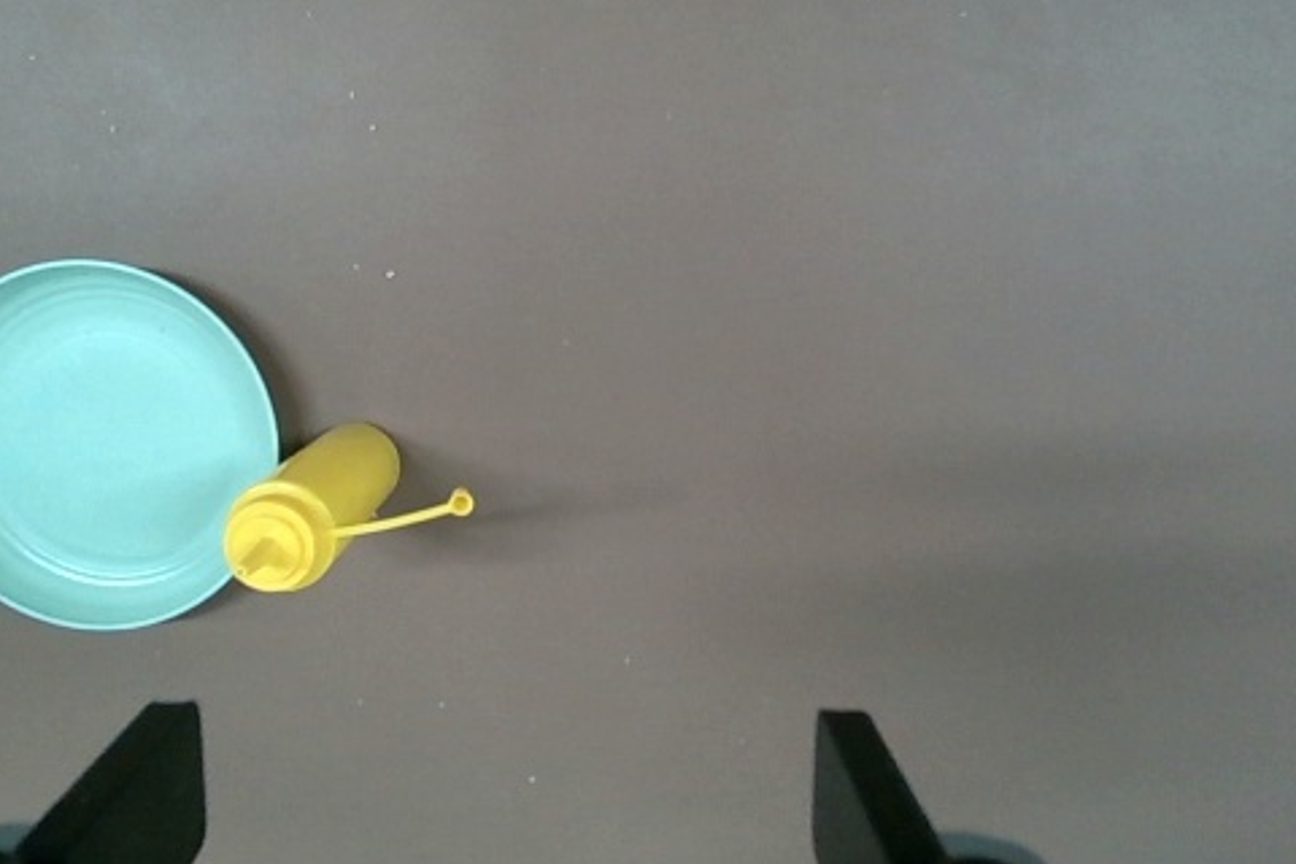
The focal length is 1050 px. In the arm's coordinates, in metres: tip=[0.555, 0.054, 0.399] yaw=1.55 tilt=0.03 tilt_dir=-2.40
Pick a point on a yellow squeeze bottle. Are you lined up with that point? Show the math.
Yellow squeeze bottle: pixel (295, 522)
Spot straight below the gripper: (578, 397)
Error right in the image ≈ -0.110 m
Error up in the image ≈ -0.030 m
Image right, in the arm's axes = (cos(yaw), sin(yaw)) = (cos(1.55), sin(1.55)) = (0.021, 1.000)
Image up, in the arm's axes = (-sin(yaw), cos(yaw)) = (-1.000, 0.021)
Move = error right × image right + error up × image up = -0.110 × (0.021, 1.000) + (-0.030) × (-1.000, 0.021) = (0.028, -0.111) m
Goal = tip + move = (0.555, 0.054) + (0.028, -0.111) = (0.583, -0.057) m
Length of the move = √(0.028² + (-0.111)²) = 0.114 m
Lined up (within 0.02 m)? 0.114 ≥ 0.02, so no
